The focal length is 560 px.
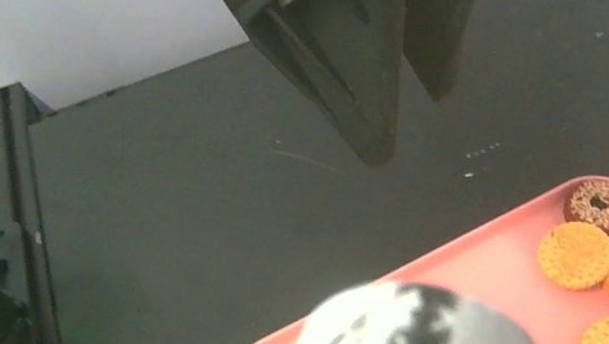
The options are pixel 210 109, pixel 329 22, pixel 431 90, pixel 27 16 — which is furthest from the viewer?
pixel 27 16

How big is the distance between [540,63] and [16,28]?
0.505m

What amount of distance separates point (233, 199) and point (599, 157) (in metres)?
0.285

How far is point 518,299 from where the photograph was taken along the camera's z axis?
333 millimetres

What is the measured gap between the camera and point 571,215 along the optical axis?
355 mm

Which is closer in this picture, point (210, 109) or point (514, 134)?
point (514, 134)

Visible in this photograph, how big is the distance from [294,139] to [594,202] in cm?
24.3

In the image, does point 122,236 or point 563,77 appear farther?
point 563,77

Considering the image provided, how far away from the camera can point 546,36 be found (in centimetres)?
52.0

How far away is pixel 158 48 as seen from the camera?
0.646 m

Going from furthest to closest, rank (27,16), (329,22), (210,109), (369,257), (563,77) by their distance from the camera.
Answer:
(27,16) > (210,109) > (563,77) > (369,257) > (329,22)

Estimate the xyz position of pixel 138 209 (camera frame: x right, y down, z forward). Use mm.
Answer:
(-128, 30, 455)

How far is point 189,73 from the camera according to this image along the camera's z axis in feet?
1.893

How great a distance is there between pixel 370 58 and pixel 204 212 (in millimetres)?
278

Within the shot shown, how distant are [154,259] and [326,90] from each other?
260 mm

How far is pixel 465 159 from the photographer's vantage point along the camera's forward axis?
0.427 metres

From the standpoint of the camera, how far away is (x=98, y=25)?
60.8cm

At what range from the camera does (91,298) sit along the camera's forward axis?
0.403 metres

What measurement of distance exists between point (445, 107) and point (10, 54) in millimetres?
434

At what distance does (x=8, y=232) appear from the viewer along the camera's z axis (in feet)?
1.464

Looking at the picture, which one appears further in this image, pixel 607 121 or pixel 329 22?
pixel 607 121

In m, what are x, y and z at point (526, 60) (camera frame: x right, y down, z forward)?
(0.207, -0.104, 0.500)

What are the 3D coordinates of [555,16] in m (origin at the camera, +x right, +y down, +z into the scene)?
(0.255, -0.159, 0.542)
